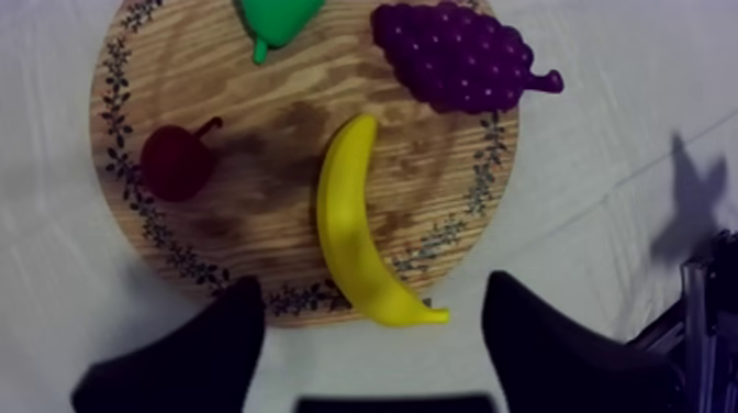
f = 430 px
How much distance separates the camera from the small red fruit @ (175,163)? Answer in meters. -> 0.248
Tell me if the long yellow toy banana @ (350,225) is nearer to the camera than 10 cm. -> No.
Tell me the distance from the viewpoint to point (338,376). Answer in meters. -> 0.320
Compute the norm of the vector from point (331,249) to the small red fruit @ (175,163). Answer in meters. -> 0.116
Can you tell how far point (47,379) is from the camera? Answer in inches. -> 10.9
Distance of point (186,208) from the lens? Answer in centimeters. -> 29.0
